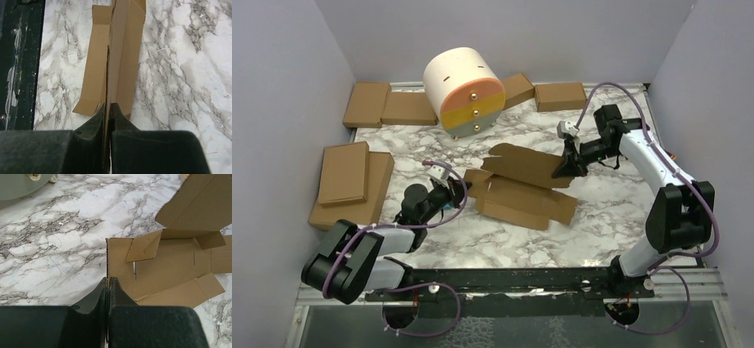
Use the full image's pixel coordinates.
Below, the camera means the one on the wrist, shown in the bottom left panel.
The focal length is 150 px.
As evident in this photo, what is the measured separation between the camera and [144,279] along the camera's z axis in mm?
226

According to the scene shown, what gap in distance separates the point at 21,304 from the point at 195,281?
302 millimetres

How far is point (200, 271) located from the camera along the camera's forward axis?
0.301 metres

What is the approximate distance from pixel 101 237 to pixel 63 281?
0.117m

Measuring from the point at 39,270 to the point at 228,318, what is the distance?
0.360m

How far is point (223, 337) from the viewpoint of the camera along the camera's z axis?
25.7cm

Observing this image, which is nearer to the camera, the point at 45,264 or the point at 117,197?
the point at 45,264

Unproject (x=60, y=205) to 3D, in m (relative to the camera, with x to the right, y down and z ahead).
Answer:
(-0.115, -0.115, 0.304)

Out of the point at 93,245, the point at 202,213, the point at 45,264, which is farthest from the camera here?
the point at 93,245

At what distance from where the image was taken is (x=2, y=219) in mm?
247

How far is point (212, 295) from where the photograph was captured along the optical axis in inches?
11.27

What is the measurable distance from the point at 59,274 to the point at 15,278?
0.059 metres

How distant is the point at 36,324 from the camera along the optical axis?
0.031m

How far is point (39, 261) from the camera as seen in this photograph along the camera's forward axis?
22.8 cm

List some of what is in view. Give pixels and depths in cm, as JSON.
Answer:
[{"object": "marble tabletop", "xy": [52, 245], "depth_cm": 25.0}, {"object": "paper box", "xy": [171, 264], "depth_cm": 25.8}]

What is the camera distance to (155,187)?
18.57 inches

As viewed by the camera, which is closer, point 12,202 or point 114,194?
point 12,202

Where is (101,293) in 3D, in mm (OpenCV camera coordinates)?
(-9, 22, 98)
